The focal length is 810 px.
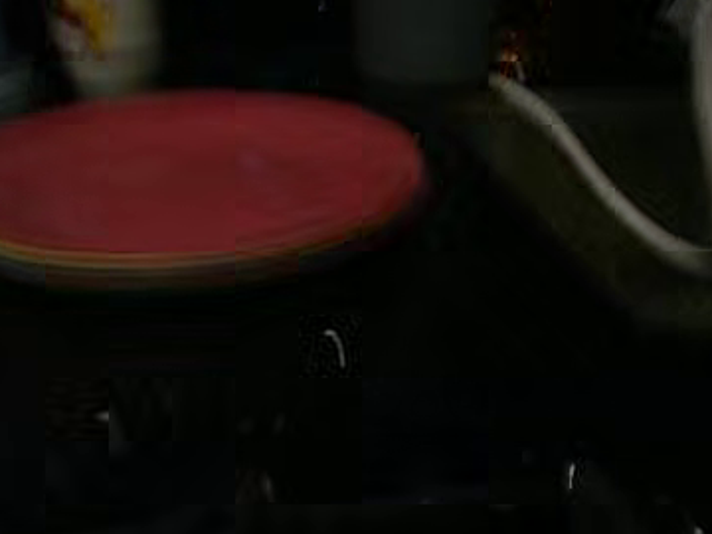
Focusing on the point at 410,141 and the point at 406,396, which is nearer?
the point at 406,396

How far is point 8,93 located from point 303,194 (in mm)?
279

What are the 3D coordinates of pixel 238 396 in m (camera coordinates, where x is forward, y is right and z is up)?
(0.247, -0.036, -0.040)

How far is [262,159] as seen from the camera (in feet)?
1.41

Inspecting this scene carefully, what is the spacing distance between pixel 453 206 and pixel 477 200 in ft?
0.06

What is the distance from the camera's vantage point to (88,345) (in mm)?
275

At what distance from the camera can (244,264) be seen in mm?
296

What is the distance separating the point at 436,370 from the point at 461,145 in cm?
26.5

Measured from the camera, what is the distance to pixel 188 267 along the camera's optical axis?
287mm

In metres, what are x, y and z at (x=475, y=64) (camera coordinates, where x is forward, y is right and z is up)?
(0.612, 0.091, 0.151)

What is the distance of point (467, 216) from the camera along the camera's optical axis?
39.3 centimetres

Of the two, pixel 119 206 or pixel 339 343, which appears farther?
pixel 119 206

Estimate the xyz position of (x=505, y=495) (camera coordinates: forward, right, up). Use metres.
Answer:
(0.201, 0.039, -0.059)

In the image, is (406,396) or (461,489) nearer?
(461,489)

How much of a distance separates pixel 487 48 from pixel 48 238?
394mm

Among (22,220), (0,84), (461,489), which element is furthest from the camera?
(0,84)

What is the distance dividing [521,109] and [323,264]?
0.35 meters

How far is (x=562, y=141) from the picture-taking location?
0.63 metres

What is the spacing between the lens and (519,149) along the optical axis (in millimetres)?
635

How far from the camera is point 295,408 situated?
24.2 cm

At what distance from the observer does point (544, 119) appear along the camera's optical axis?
625 mm

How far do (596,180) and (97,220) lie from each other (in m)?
0.41

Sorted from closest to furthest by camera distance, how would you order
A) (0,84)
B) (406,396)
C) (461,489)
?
(461,489), (406,396), (0,84)
